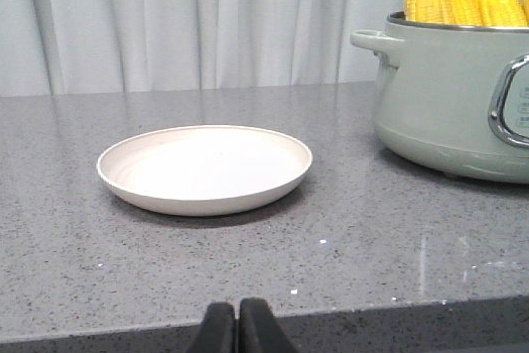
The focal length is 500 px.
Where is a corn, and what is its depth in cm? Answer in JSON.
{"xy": [500, 5], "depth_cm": 51.8}
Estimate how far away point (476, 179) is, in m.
0.45
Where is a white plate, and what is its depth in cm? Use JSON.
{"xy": [192, 169], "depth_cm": 48.6}
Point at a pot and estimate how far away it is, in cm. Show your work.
Pixel: (471, 104)
Edges: (453, 173), (467, 27)
Size in pixels = sqrt((467 - 453)**2 + (173 - 27)**2) = 147 px
Physical size ~ 12.2 cm
Depth = focal length * physical size / size in pixels = 500 * 12.2 / 147 = 41.5 cm
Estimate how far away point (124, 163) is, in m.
0.48
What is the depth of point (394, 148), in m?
0.48
